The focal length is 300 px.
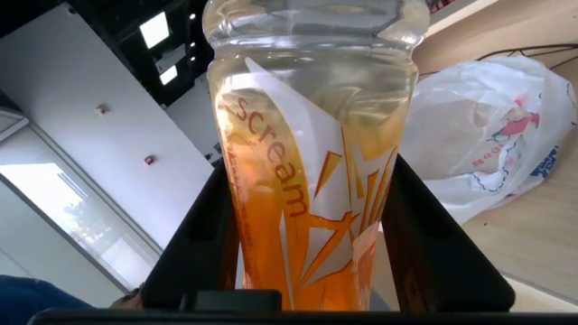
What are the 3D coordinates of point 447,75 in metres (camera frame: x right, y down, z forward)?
(0.281, -0.152, 0.520)

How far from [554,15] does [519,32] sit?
6.5 cm

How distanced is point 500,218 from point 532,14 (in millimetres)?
485

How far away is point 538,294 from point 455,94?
1.207 feet

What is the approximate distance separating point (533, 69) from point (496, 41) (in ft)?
1.08

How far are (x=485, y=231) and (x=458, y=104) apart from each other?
282 millimetres

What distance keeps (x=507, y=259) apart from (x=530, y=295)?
4.3cm

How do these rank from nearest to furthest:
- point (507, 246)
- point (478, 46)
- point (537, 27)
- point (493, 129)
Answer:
point (507, 246)
point (493, 129)
point (537, 27)
point (478, 46)

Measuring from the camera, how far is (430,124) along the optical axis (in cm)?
56.6

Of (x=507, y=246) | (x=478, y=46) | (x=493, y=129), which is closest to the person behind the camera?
(x=507, y=246)

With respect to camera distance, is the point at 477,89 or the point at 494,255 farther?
the point at 477,89

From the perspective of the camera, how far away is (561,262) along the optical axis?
10.49 inches

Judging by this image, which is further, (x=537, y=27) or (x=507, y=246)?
(x=537, y=27)

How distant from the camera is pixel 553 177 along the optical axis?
33.3 centimetres

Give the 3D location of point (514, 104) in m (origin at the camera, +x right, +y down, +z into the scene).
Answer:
(0.357, -0.091, 0.465)

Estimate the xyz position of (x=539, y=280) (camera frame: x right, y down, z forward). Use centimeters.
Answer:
(22.8, 10.8, 26.7)

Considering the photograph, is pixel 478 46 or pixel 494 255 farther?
pixel 478 46

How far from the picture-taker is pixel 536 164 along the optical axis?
1.136ft

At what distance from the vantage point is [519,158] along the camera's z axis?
341mm

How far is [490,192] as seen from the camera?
1.124ft

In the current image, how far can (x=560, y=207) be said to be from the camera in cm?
30.3

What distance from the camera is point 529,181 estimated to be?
0.35m

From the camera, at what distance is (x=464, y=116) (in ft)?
1.80
